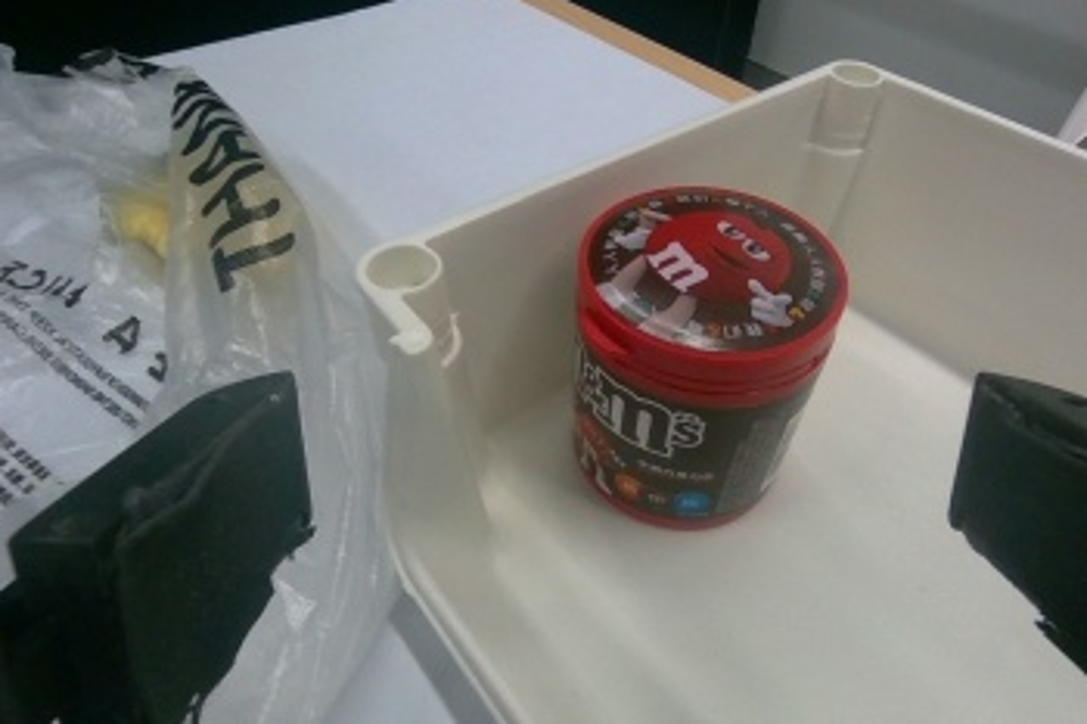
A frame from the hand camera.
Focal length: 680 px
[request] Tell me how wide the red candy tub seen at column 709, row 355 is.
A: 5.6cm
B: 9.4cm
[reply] A
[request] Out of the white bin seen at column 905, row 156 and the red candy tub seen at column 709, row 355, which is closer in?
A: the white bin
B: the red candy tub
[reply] B
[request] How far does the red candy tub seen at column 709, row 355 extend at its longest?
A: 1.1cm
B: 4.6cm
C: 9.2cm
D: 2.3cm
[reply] C
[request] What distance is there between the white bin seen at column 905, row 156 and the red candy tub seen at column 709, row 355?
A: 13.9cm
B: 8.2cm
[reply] A
